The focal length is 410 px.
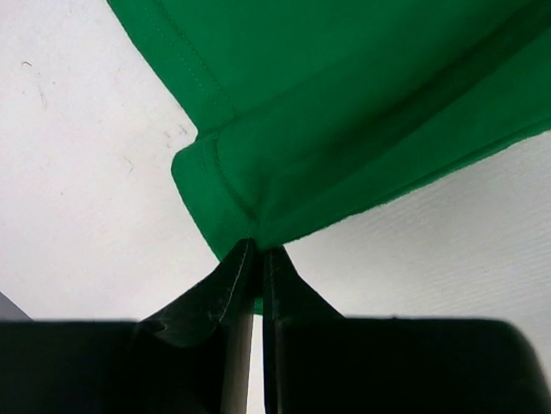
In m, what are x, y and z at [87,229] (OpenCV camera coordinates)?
(-0.112, 0.014, 0.246)

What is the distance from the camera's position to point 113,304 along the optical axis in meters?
0.279

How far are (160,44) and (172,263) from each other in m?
0.123

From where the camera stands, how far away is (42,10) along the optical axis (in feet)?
0.577

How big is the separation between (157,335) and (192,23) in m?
0.147

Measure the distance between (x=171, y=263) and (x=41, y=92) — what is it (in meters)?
0.111

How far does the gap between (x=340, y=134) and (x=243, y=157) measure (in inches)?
1.67

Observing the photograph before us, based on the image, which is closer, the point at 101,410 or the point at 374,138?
the point at 101,410

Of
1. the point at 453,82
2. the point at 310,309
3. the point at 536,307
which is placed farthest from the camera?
the point at 536,307

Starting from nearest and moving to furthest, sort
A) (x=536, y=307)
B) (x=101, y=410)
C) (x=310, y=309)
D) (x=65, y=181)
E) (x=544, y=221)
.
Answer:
1. (x=101, y=410)
2. (x=310, y=309)
3. (x=544, y=221)
4. (x=536, y=307)
5. (x=65, y=181)

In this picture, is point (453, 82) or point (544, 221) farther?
point (544, 221)

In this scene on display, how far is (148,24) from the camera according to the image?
161 millimetres

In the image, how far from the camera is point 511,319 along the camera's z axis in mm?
186

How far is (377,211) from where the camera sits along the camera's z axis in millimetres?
178

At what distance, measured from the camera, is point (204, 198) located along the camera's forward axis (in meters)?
0.193

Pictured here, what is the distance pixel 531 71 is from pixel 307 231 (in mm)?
90

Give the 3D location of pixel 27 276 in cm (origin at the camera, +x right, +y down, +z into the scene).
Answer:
(-17.7, 4.9, 29.3)

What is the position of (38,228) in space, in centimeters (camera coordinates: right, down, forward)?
(-15.0, 1.4, 25.9)

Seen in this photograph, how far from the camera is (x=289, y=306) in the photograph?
3.38 inches

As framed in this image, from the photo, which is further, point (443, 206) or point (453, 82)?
point (443, 206)

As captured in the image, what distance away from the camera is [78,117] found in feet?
0.662

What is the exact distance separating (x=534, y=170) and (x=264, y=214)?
0.103m

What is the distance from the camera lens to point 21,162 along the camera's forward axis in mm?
231
